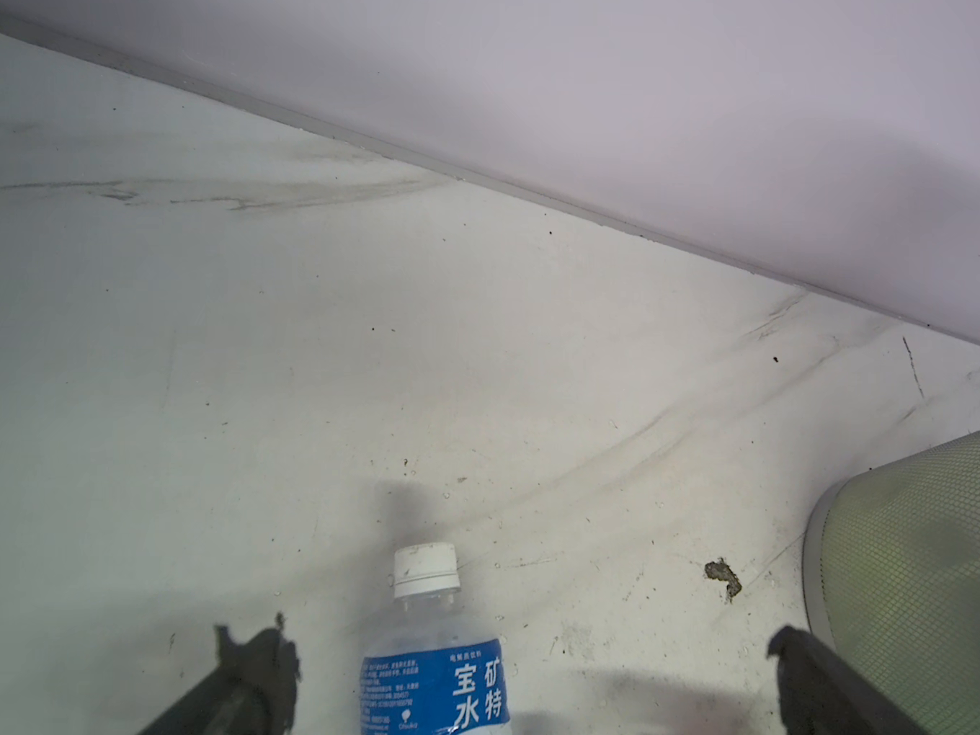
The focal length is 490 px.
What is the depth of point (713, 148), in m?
0.401
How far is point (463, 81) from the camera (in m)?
0.354
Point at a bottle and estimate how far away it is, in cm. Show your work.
Position in the image: (433, 687)
Edges: (361, 690), (504, 679)
Apparent size = sqrt((504 - 361)**2 + (690 - 679)**2) = 143 px
Actual size ~ 6.0 cm
Depth = focal length * actual size / apparent size = 490 * 6.0 / 143 = 20.6 cm
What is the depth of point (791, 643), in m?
0.092
